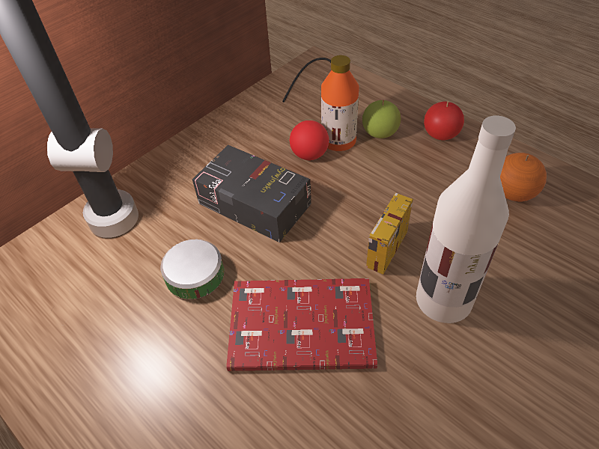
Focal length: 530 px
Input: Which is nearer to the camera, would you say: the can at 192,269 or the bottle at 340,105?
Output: The can.
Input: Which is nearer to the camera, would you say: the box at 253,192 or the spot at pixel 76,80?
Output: The box at 253,192.
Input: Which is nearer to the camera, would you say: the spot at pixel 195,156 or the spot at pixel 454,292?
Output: The spot at pixel 454,292.
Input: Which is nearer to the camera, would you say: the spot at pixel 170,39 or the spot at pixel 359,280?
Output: The spot at pixel 359,280.
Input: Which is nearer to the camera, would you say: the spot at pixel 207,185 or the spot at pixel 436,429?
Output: The spot at pixel 436,429.
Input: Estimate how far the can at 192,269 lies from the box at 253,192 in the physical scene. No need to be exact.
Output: Around 15 centimetres.
